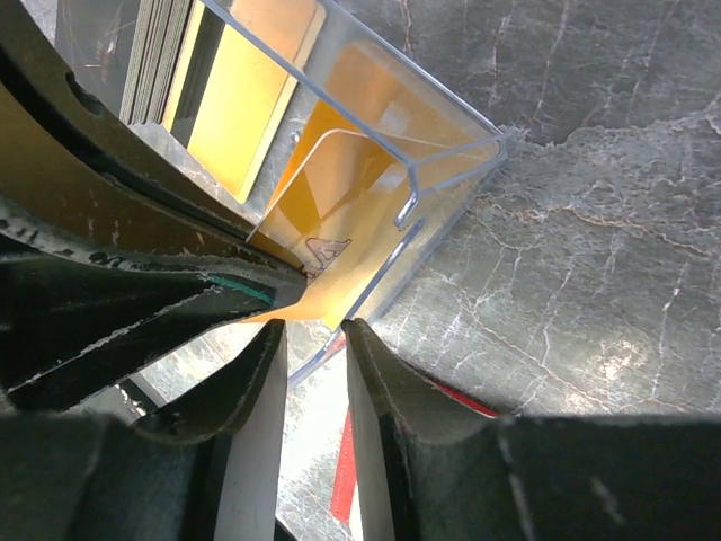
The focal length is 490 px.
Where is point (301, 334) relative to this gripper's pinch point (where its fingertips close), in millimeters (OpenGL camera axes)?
(-14, -12, -74)

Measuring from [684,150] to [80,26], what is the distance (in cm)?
27.3

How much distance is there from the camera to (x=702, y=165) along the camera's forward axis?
125 mm

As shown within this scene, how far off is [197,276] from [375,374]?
4.7 centimetres

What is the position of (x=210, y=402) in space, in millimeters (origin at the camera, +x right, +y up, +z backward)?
(-26, -23, -81)

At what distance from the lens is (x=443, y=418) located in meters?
0.075

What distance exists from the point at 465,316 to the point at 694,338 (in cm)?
6.4

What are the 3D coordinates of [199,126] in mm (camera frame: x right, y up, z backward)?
(-71, 63, -209)

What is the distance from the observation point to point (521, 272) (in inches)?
6.19

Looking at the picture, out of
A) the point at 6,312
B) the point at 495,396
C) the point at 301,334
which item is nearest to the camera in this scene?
the point at 6,312

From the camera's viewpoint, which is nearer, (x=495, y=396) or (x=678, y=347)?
(x=678, y=347)

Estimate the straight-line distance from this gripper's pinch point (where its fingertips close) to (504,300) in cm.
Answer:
6.2

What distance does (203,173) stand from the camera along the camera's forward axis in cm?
22.7

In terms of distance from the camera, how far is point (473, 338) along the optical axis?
0.174 meters

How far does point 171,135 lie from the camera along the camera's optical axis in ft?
0.753

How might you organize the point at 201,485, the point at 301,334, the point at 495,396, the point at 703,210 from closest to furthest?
1. the point at 201,485
2. the point at 703,210
3. the point at 495,396
4. the point at 301,334

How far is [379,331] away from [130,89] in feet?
0.474

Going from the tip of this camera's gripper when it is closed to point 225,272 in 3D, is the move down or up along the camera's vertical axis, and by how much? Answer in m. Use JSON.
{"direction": "up", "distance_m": 0.017}

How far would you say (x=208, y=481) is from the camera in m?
0.048

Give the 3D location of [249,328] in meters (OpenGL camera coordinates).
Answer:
(-0.057, -0.029, -0.243)

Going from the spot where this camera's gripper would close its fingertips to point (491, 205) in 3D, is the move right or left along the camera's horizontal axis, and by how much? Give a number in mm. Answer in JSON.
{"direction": "right", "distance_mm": 54}

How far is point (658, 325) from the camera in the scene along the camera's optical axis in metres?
0.141

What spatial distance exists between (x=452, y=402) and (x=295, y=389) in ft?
0.536

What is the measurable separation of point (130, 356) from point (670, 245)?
14.3 cm

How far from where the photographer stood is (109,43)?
23.4cm

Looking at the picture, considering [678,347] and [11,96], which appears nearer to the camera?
[11,96]

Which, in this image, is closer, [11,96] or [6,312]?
[11,96]
